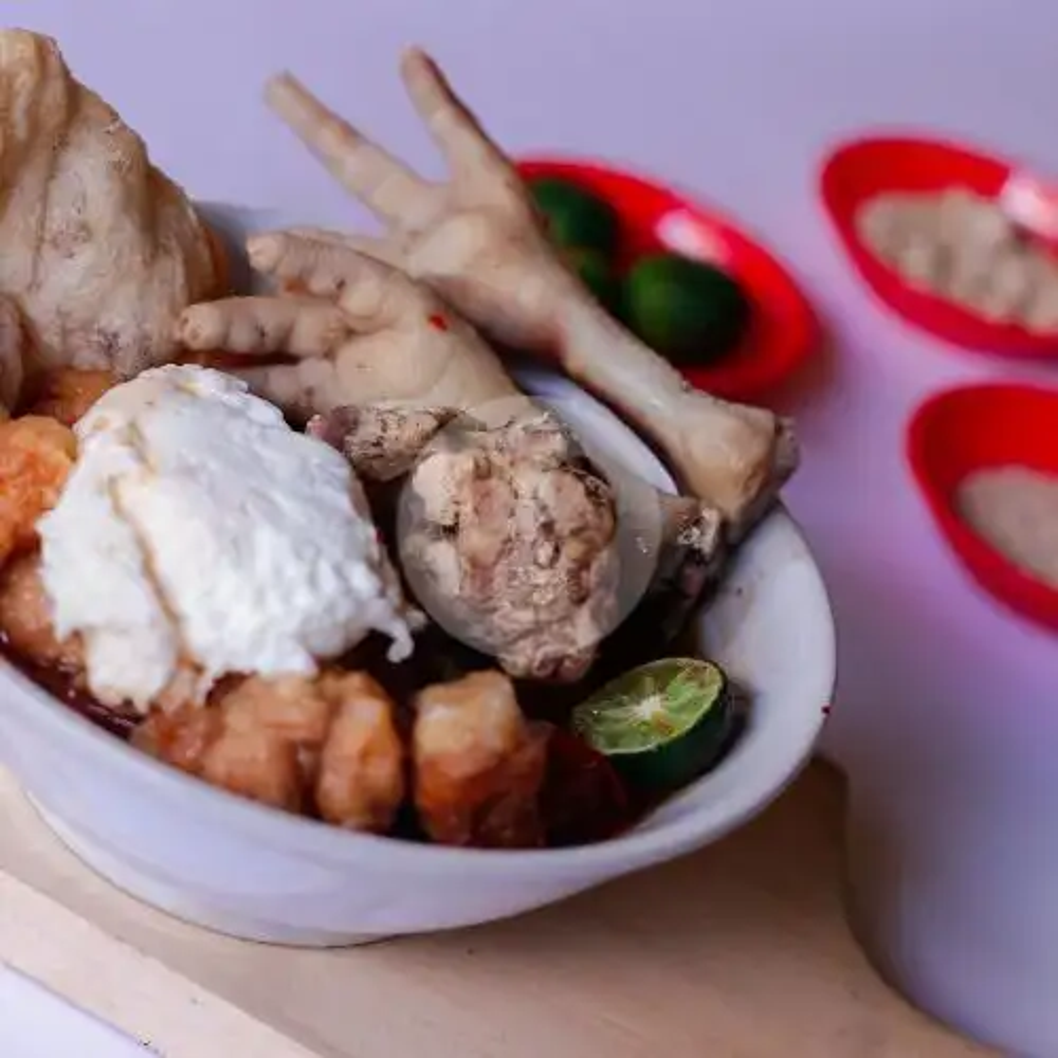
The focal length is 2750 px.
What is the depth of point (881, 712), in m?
0.683
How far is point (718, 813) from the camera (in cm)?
49.2
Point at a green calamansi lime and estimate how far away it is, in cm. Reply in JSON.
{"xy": [661, 722], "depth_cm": 51.8}
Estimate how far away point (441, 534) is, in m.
0.517
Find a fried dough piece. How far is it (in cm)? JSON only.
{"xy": [293, 745], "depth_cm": 48.4}
